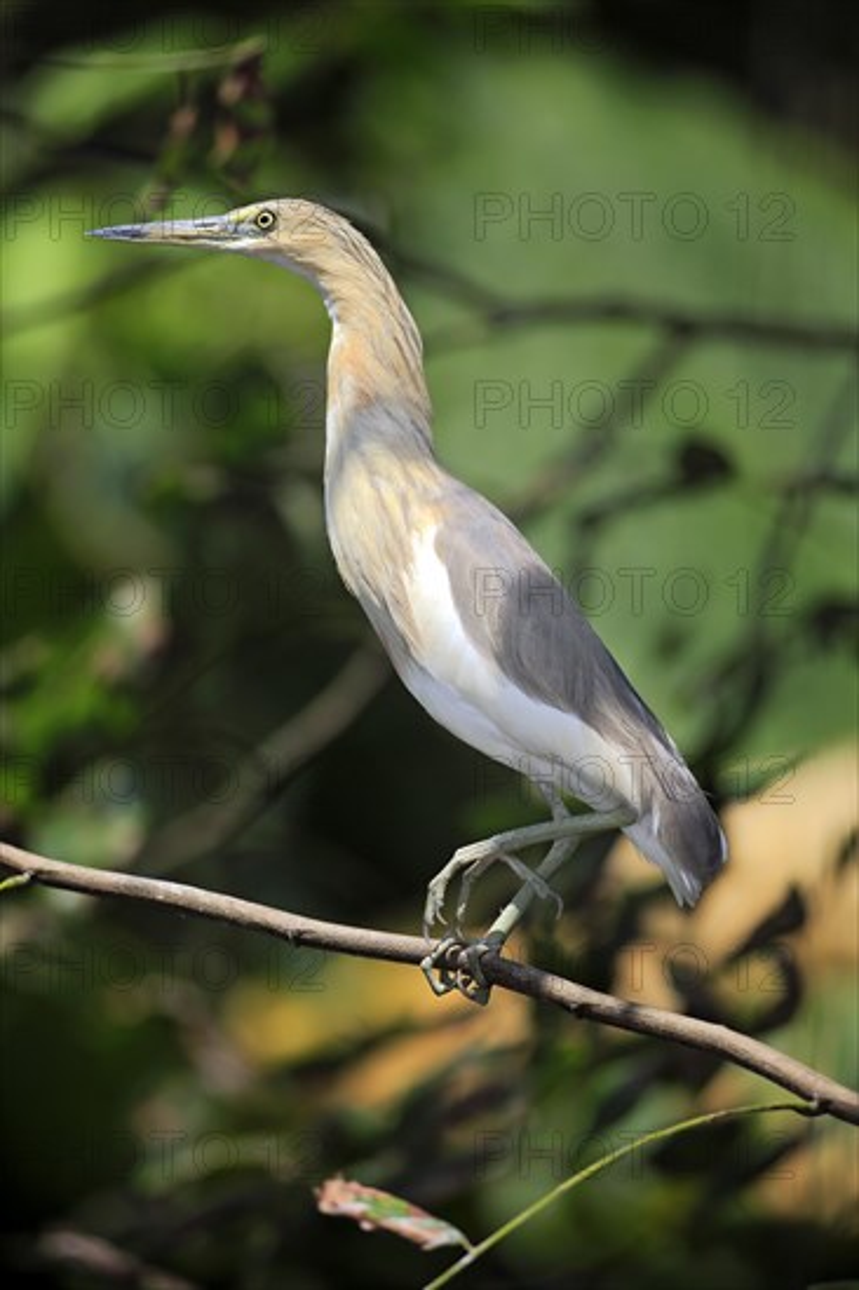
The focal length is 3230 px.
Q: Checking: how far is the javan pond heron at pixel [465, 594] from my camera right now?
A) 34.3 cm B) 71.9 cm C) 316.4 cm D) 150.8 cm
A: D) 150.8 cm
